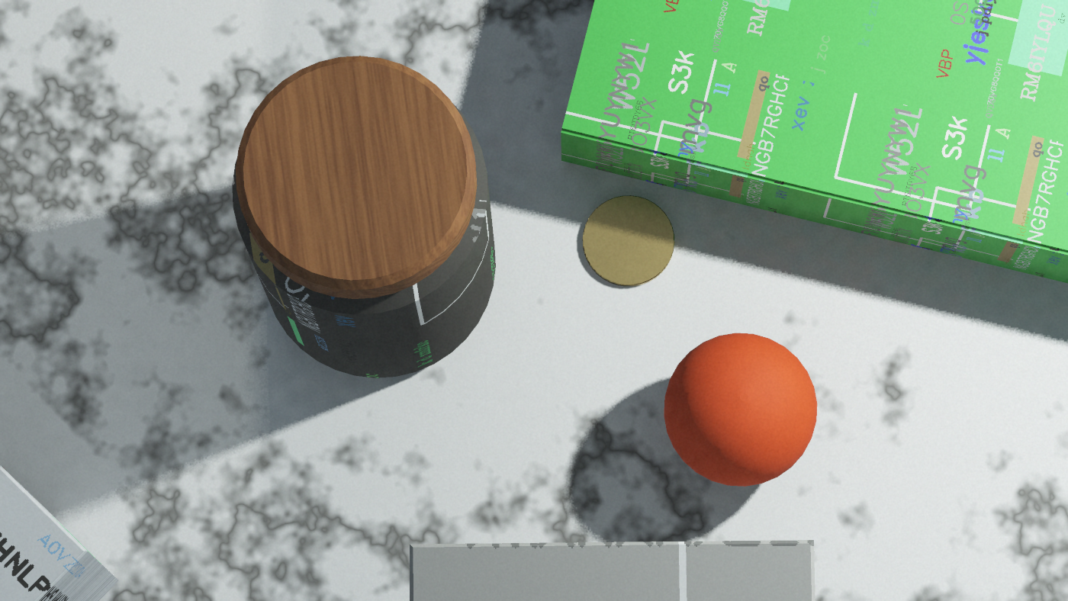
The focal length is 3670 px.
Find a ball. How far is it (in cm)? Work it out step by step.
Pixel: (740, 409)
Edges: (719, 483), (761, 336)
Span in the image = √((761 − 719)² + (483 − 336)²) = 153 px
Real span ≈ 3.9 cm
Distance from the camera = focal length × real span ÷ span in the image = 3670 × 3.9 ÷ 153 = 93.5 cm
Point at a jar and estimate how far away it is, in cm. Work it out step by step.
Pixel: (366, 215)
Edges: (254, 265), (485, 166)
Span in the image = √((485 − 254)² + (265 − 166)²) = 251 px
Real span ≈ 6.1 cm
Distance from the camera = focal length × real span ÷ span in the image = 3670 × 6.1 ÷ 251 = 89.2 cm
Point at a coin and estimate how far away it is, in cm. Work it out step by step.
Pixel: (628, 240)
Edges: (628, 195), (628, 286)
Span in the image = 286 − 195 = 91 px
Real span ≈ 2.5 cm
Distance from the camera = focal length × real span ÷ span in the image = 3670 × 2.5 ÷ 91 = 100.8 cm
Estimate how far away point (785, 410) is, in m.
0.937
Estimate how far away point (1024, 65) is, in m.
0.957
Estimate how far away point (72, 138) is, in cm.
99.0
